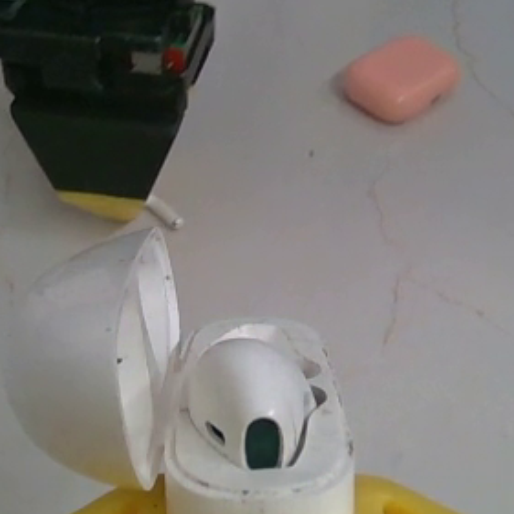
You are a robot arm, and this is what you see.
Prompt: Is the lid's width under 4 cm?
Response: yes

Prompt: Need depth of the pink case from the camera. A rough figure will do. Reply in plain English.
Response: Seen from the camera, the pink case lies at a depth of 36 cm.

